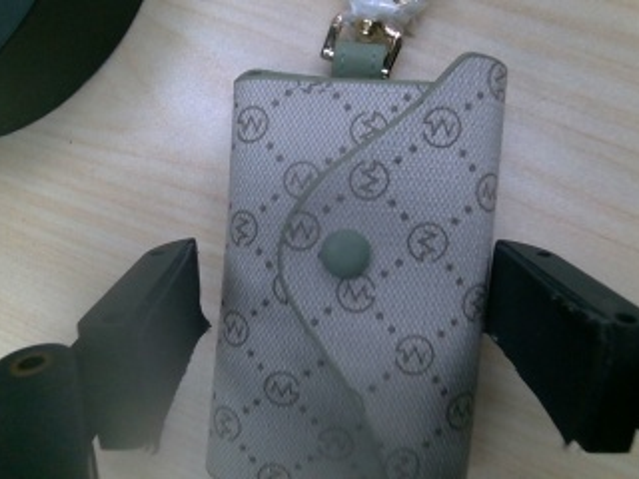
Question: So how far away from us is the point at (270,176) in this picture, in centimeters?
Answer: 10.0 centimeters

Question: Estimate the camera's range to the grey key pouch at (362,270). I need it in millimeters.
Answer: 93 millimeters

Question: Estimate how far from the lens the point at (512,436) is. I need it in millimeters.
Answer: 120 millimeters

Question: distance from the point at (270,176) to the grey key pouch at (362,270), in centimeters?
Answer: 3.0 centimeters

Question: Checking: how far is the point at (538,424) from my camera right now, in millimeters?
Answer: 119 millimeters

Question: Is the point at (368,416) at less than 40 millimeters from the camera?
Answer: No

